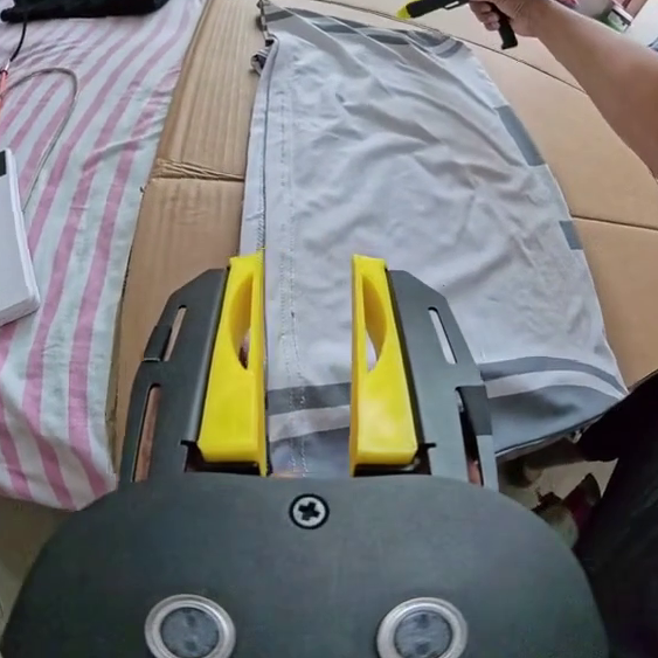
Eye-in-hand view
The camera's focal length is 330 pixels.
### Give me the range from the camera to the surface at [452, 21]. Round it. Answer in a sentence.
It's 54 centimetres away.

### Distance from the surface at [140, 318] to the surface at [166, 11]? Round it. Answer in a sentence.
It comes to 54 centimetres.

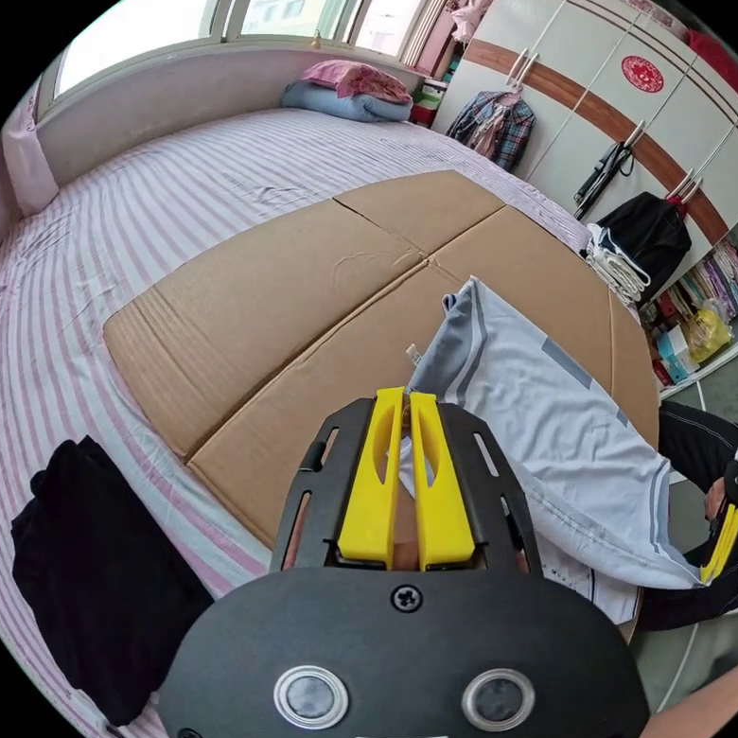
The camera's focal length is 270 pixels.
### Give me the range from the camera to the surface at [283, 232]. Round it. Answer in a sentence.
It's 44 centimetres away.

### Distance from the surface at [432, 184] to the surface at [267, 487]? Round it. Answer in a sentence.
It comes to 90 centimetres.

